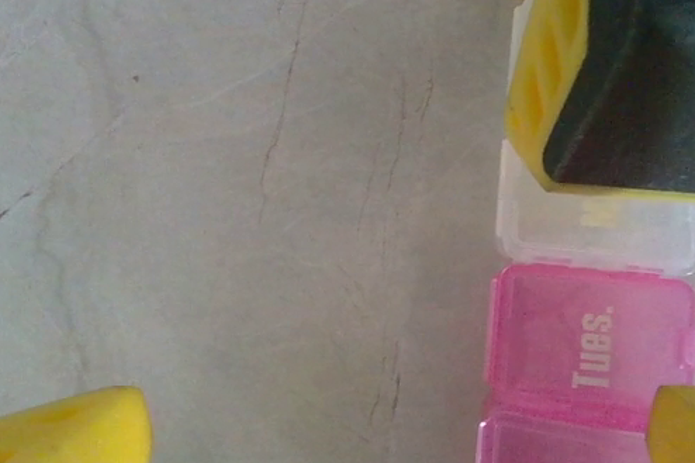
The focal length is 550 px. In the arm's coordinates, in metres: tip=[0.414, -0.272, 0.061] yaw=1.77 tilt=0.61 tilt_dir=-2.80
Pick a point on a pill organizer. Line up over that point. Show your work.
Pill organizer: pixel (585, 342)
Going straight down, the gripper lands at: (414, 378)
Offset right in the image ≈ 0.035 m
Offset up in the image ≈ 0.010 m
Image right, in the arm's axes = (cos(yaw), sin(yaw)) = (cos(1.77), sin(1.77)) = (-0.198, 0.980)
Image up, in the arm's axes = (-sin(yaw), cos(yaw)) = (-0.980, -0.198)
Move = offset right × image right + offset up × image up = 0.035 × (-0.198, 0.980) + 0.010 × (-0.980, -0.198) = (-0.017, 0.032) m
Target = tip + move = (0.414, -0.272) + (-0.017, 0.032) = (0.397, -0.240) m
Distance to move = √((-0.017)² + 0.032²) = 0.036 m
Lined up before the move (within 0.02 m)? 0.036 ≥ 0.02, so no
